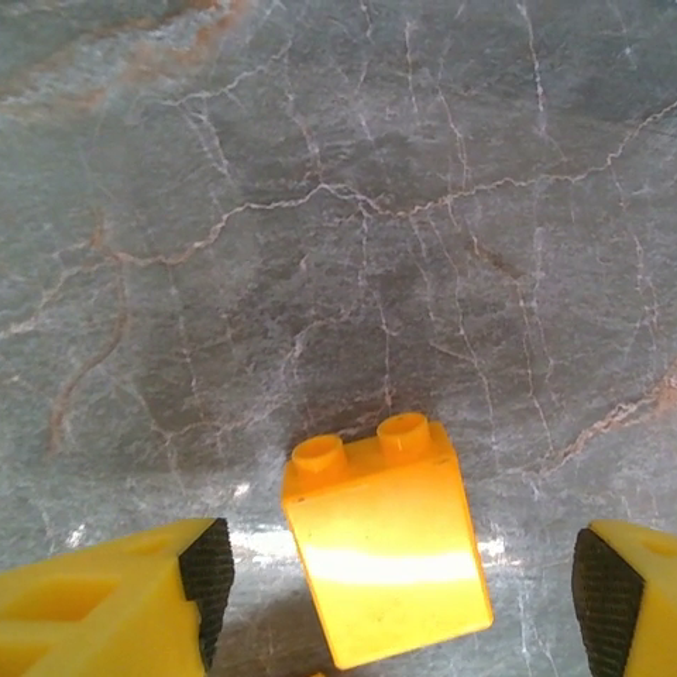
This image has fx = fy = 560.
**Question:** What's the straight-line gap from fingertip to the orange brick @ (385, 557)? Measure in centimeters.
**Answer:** 0.7 centimeters

